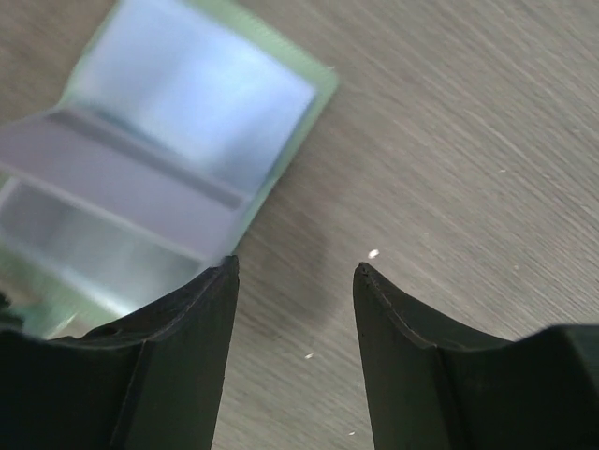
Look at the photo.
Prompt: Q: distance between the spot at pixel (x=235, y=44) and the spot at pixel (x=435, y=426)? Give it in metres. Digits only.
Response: 0.172

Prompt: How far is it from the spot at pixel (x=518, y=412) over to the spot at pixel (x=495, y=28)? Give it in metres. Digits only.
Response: 0.208

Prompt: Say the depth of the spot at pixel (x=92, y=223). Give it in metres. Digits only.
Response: 0.156

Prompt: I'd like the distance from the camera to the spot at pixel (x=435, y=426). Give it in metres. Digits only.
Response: 0.066

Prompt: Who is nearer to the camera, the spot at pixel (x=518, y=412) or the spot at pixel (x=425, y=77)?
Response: spot at pixel (x=518, y=412)

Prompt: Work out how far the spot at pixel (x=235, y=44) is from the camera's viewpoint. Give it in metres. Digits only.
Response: 0.173

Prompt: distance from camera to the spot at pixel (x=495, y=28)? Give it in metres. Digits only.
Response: 0.191

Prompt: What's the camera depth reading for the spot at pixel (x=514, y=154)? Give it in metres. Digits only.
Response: 0.195

